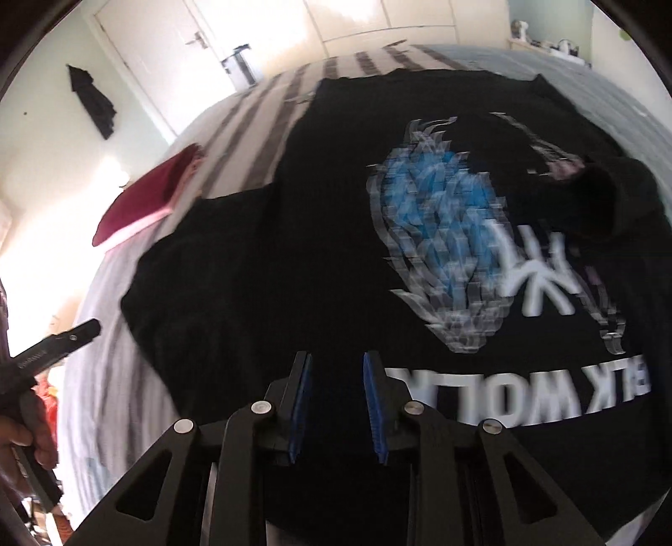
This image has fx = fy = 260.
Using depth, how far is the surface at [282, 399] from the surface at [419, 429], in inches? 1.9 inches
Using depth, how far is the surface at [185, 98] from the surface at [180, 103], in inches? 2.7 inches
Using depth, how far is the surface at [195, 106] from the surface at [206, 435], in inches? 97.0 inches
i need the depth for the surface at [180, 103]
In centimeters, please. 146.9 centimeters
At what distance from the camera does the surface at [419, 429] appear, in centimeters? 6.6 centimeters
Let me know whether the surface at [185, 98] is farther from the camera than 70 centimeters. Yes
